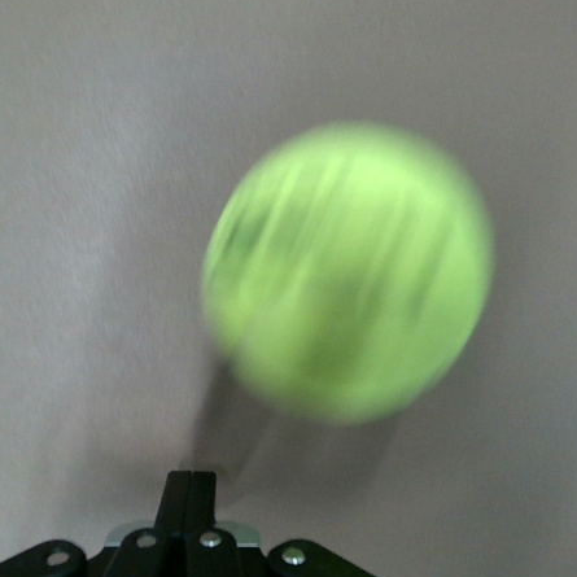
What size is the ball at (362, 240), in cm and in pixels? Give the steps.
Actual size ≈ 9.1 cm
Endpoints: (281, 410), (412, 136)
Apparent size = √((412 − 281)² + (410 − 136)²) = 304 px
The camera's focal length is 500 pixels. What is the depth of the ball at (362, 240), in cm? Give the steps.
Distance from the camera = focal length × actual size / apparent size = 500 × 9.1 / 304 = 15.0 cm
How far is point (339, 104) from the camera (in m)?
0.148
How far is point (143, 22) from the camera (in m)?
0.145
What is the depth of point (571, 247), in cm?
15.2
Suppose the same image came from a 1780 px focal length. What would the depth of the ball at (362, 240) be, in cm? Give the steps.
Distance from the camera = focal length × actual size / apparent size = 1780 × 9.1 / 304 = 53.3 cm
